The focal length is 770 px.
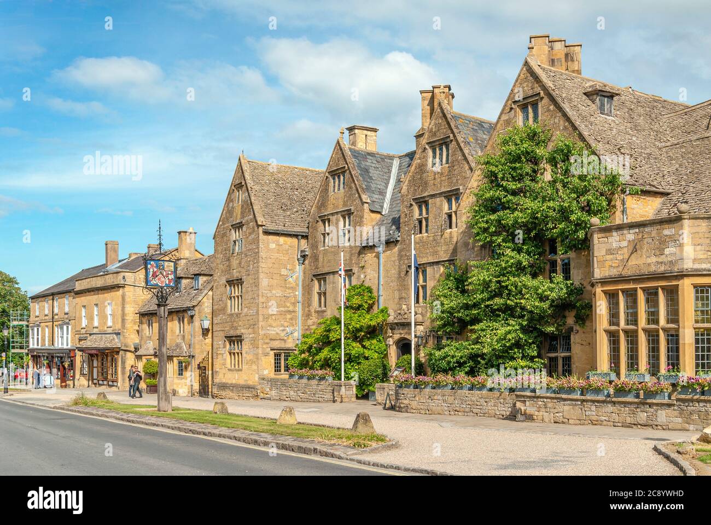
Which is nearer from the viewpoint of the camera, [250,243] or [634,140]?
[634,140]

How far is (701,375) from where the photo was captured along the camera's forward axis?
68.3 feet

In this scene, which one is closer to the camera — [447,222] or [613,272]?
[613,272]

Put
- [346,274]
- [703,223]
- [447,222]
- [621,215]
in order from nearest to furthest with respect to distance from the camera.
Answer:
1. [703,223]
2. [621,215]
3. [447,222]
4. [346,274]

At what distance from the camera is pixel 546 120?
93.8ft

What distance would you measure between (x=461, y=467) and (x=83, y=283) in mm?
55623

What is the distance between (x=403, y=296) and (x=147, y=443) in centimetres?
1788

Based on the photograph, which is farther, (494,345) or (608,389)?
(494,345)

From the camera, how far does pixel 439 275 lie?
3350 centimetres

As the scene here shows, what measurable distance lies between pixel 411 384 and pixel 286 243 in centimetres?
1644

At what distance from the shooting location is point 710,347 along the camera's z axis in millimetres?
21328

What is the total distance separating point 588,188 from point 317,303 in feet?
62.3

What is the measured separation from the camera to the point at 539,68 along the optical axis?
96.1 feet

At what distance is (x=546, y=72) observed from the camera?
2958 centimetres

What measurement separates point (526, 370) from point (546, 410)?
376 centimetres

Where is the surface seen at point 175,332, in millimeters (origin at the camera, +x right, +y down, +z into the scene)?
(-11869, 4607, 50969)

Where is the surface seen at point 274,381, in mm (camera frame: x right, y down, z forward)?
(-4120, 6104, 39406)

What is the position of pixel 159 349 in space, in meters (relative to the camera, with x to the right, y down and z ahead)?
(-7.79, 3.47, 30.67)

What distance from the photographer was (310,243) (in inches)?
1662

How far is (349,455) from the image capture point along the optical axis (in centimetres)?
1650

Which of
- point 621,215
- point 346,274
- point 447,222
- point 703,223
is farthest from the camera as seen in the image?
point 346,274

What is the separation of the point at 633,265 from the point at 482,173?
8.57 m

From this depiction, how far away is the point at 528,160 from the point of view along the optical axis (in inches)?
1116
